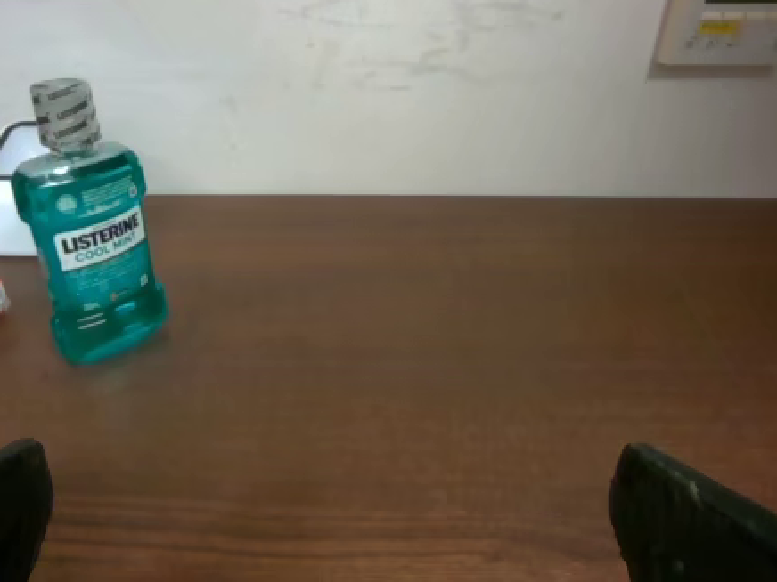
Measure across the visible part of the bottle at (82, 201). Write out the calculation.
True span ~ 17.4 cm
Opposite edges: (48, 80), (125, 348)
Span in pixels = sqrt((125 - 48)**2 + (348 - 80)**2) = 279 px
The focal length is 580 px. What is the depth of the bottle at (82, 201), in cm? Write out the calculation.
Distance from the camera = focal length * true span / span in pixels = 580 * 17.4 / 279 = 36.2 cm
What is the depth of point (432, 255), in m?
0.526
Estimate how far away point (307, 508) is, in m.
0.290
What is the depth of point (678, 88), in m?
0.615
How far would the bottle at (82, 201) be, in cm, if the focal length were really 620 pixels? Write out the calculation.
Distance from the camera = focal length * true span / span in pixels = 620 * 17.4 / 279 = 38.7 cm
